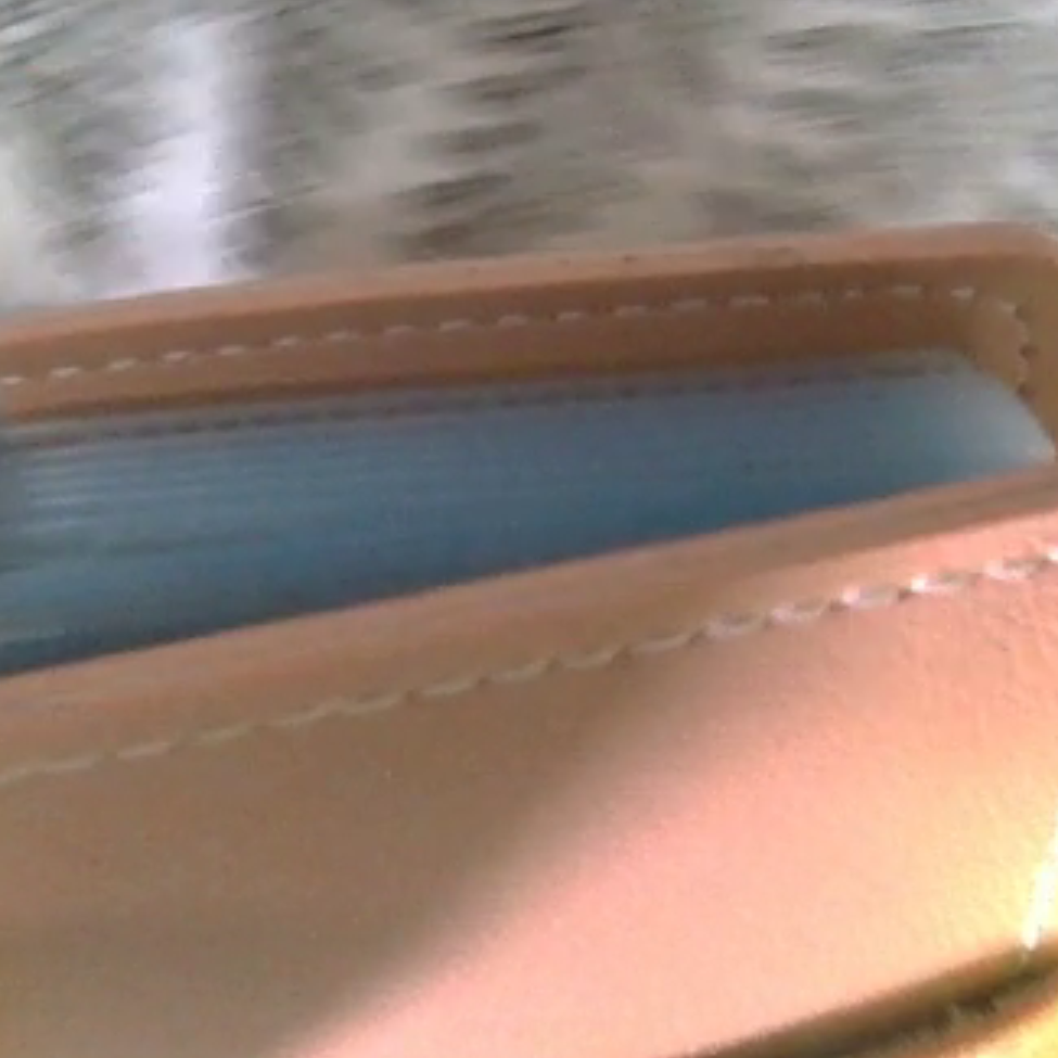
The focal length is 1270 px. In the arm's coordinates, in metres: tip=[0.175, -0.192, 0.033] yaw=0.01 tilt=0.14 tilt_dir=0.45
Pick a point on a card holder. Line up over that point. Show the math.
Card holder: pixel (522, 730)
Going straight down, the gripper lands at: (517, 895)
Gap right in the image ≈ -0.004 m
Gap up in the image ≈ 0.034 m
Image right, in the arm's axes = (cos(yaw), sin(yaw)) = (cos(0.01), sin(0.01)) = (1.000, 0.010)
Image up, in the arm's axes = (-sin(yaw), cos(yaw)) = (-0.010, 1.000)
Move = gap right * image right + gap up * image up = -0.004 * (1.000, 0.010) + 0.034 * (-0.010, 1.000) = (-0.004, 0.034) m
Target = tip + move = (0.175, -0.192) + (-0.004, 0.034) = (0.171, -0.158) m
Distance to move = sqrt((-0.004)^2 + 0.034^2) = 0.034 m
Lined up before the move (within 0.02 m)? 0.034 >= 0.02, so no
